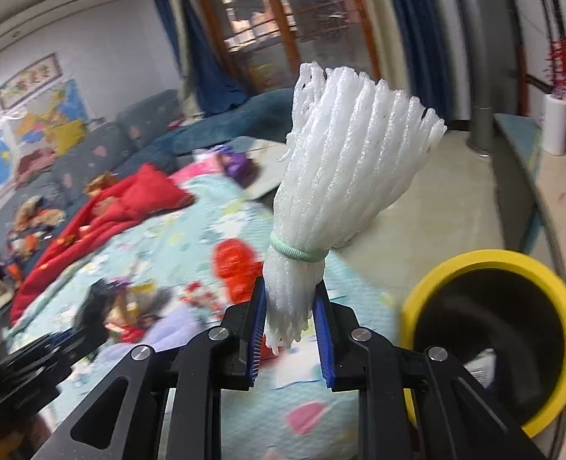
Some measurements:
| farther of the surface at (176, 260) and the surface at (423, 225) | The surface at (423, 225) |
| the surface at (436, 315) camera distance | 289 mm |
| closest between the surface at (327, 50) and the surface at (253, 155) | The surface at (253, 155) |
| farther from viewpoint the surface at (487, 96) vs the surface at (229, 16) | The surface at (229, 16) |
| d(the surface at (253, 155), the surface at (327, 50)) | 1659 mm |
